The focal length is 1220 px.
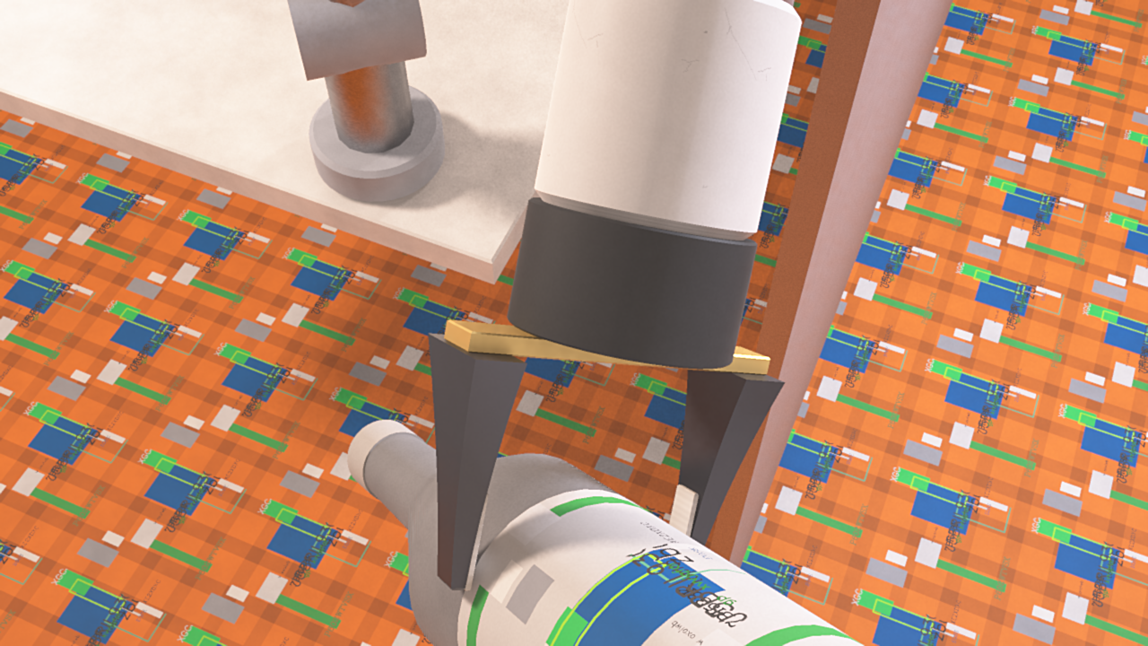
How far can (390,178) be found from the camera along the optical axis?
919mm

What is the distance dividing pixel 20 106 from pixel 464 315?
0.787 metres

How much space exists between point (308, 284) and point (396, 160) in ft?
2.854

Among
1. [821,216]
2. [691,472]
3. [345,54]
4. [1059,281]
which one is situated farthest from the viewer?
[1059,281]

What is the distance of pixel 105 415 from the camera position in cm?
162.8

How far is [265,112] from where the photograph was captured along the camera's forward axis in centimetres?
99.5

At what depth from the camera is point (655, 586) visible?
316 millimetres

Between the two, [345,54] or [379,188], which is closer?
[345,54]

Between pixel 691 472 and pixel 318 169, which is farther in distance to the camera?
pixel 318 169

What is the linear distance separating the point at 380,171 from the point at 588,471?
29.67 inches

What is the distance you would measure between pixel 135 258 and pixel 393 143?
39.05 inches

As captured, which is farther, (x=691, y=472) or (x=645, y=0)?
(x=691, y=472)

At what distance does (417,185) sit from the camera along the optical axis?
0.940 metres

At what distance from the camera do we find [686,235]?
13.08 inches

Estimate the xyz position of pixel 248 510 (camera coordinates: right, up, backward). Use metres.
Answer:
(-0.415, -0.238, -1.551)

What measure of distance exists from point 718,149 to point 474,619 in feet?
0.497

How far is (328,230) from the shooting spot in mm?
1807

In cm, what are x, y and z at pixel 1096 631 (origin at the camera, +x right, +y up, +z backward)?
(62.9, -37.1, -146.4)

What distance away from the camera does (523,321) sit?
35.0 centimetres

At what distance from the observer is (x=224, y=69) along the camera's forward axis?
1023 mm

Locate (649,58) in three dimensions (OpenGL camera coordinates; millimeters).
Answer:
(20, 71, -326)

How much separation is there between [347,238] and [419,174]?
893mm

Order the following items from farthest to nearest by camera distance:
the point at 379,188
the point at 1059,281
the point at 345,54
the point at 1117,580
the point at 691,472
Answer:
the point at 1059,281
the point at 1117,580
the point at 379,188
the point at 345,54
the point at 691,472
